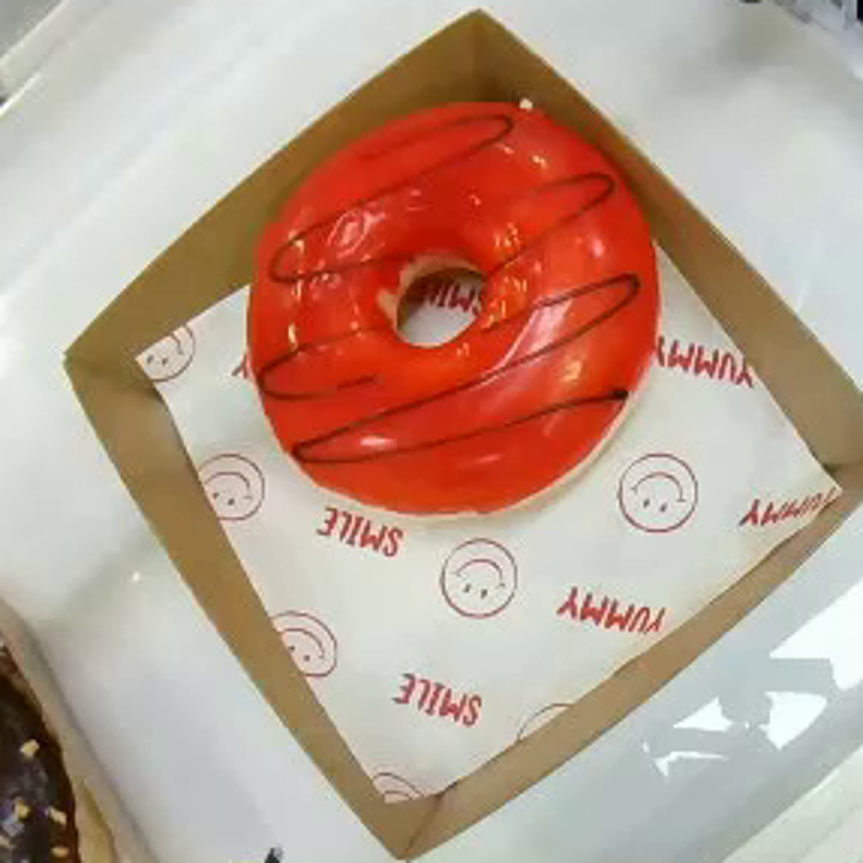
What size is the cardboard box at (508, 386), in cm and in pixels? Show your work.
Physical size ≈ 13.6 cm
Edges: (220, 627), (705, 223)
Size in pixels = sqrt((705 - 220)^2 + (627 - 223)^2) = 631 px
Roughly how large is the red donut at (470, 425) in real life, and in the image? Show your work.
Physical size ≈ 8.8 cm
Edges: (251, 308), (657, 308)
Size in pixels = 657 - 251 = 406 px
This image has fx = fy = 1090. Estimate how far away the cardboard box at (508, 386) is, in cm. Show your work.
Depth = focal length * physical size / size in pixels = 1090 * 13.6 / 631 = 23.5 cm
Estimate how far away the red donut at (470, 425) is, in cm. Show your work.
Depth = focal length * physical size / size in pixels = 1090 * 8.8 / 406 = 23.6 cm
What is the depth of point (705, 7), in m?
0.26
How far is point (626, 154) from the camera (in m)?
0.23
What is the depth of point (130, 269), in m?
0.28
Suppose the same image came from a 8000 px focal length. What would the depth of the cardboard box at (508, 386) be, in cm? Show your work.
Depth = focal length * physical size / size in pixels = 8000 * 13.6 / 631 = 172.4 cm
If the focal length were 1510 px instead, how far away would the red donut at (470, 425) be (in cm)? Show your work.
Depth = focal length * physical size / size in pixels = 1510 * 8.8 / 406 = 32.7 cm
